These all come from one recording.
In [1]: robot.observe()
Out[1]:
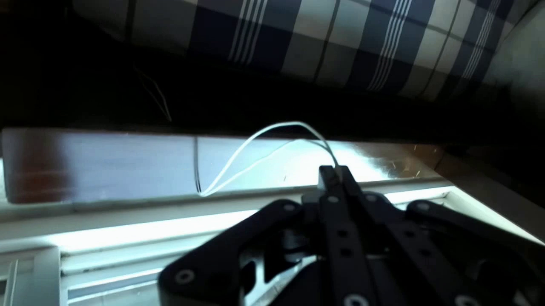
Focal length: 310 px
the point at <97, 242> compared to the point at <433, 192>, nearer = the point at <97, 242>
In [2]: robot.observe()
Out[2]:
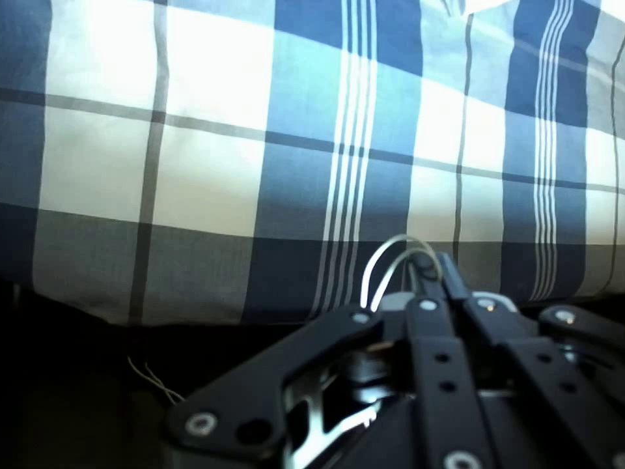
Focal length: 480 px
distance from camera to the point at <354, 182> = 422 mm
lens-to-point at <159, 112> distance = 355 mm
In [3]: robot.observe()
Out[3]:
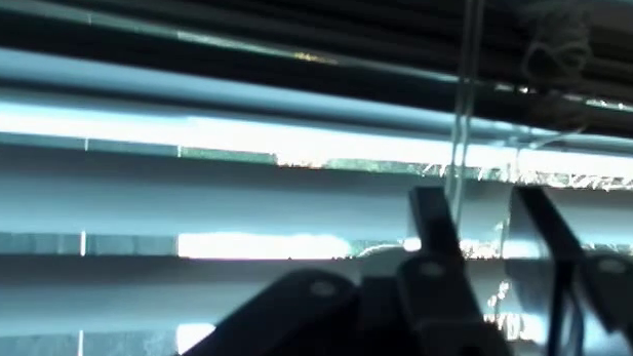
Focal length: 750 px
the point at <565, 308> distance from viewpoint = 134 mm
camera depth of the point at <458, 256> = 133 mm
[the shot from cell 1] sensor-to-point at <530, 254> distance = 94 mm
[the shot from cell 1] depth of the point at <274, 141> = 333 mm
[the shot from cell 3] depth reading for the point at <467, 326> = 104 mm
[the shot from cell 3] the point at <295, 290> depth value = 119 mm
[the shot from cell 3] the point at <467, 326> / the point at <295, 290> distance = 28 mm
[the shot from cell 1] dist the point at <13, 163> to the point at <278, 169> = 231 mm
